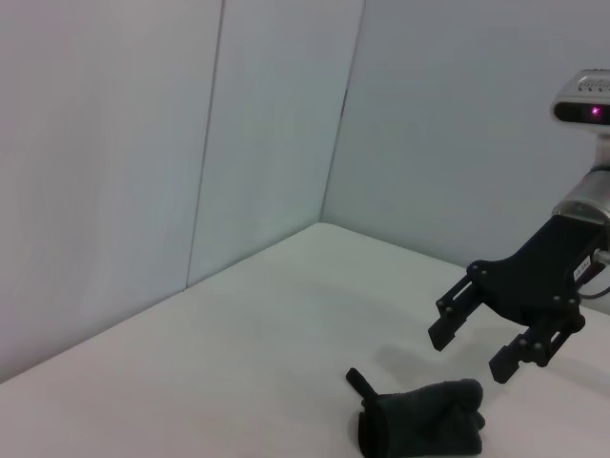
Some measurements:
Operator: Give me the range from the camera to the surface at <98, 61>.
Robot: 0.463 m.
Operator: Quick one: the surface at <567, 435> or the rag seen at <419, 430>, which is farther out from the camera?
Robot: The surface at <567, 435>.
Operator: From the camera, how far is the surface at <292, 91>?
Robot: 0.767 m.
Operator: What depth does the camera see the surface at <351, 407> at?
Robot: 0.529 m.
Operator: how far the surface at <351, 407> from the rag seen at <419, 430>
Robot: 0.074 m.
